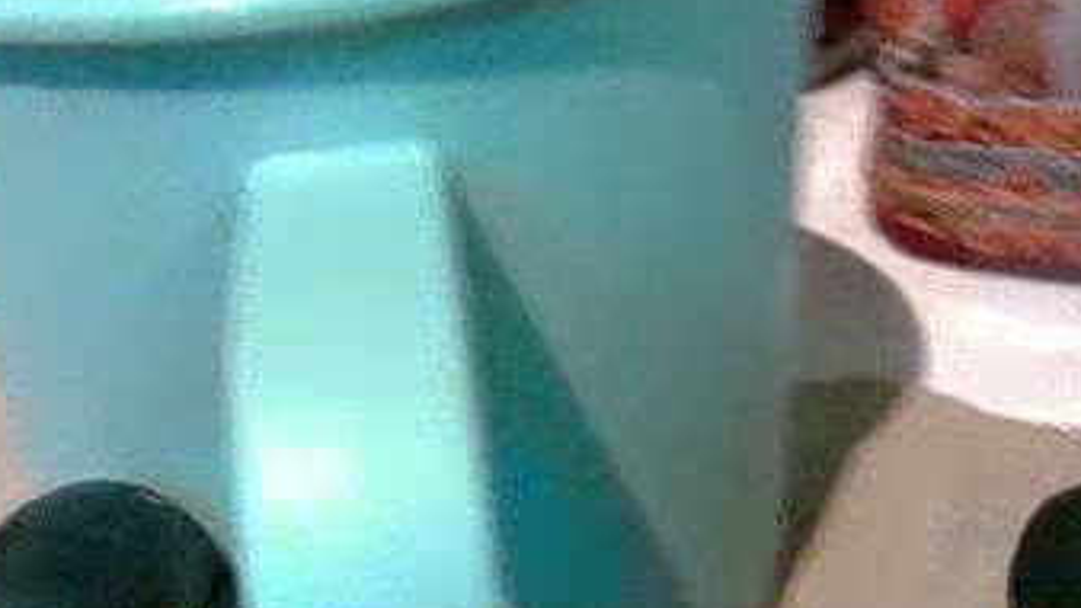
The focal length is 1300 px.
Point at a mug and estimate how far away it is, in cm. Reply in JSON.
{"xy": [359, 225], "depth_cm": 7.4}
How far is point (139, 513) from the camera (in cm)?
9.3
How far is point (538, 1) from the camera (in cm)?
7.9
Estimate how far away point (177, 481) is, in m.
0.099
